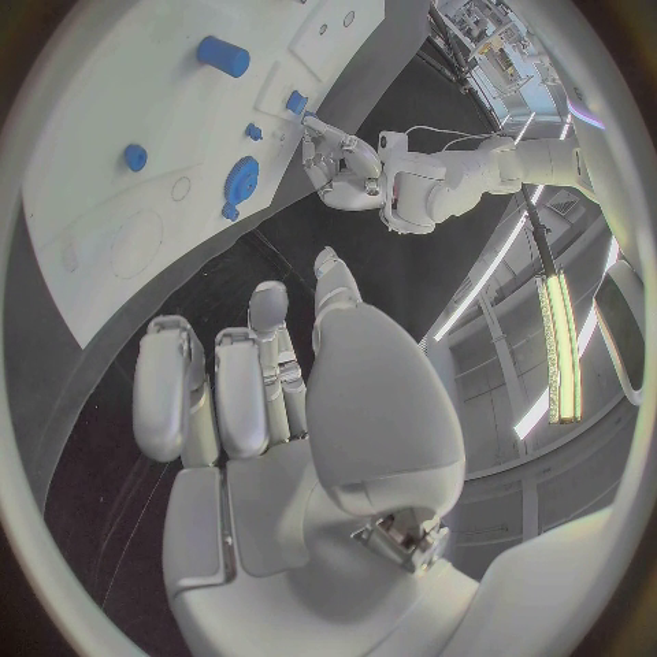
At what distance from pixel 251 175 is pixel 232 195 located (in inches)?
1.58

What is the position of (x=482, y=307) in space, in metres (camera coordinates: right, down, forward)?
(2.538, -0.257, 2.279)

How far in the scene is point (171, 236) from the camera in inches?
7.36

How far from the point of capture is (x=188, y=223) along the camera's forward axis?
20.5 centimetres

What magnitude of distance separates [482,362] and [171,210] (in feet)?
11.142

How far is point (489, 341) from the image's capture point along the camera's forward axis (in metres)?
2.183

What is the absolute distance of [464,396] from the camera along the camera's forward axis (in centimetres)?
234.0

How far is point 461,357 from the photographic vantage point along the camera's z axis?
2609mm

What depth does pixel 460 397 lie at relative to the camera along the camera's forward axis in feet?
7.725

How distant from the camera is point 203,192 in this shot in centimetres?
19.6

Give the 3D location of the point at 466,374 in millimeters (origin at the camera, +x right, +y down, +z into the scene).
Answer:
(2304, 602, 2407)

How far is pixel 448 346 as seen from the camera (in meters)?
2.732

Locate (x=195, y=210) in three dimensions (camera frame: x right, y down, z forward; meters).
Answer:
(-0.177, -0.131, 0.202)

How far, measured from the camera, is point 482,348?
2.275 m
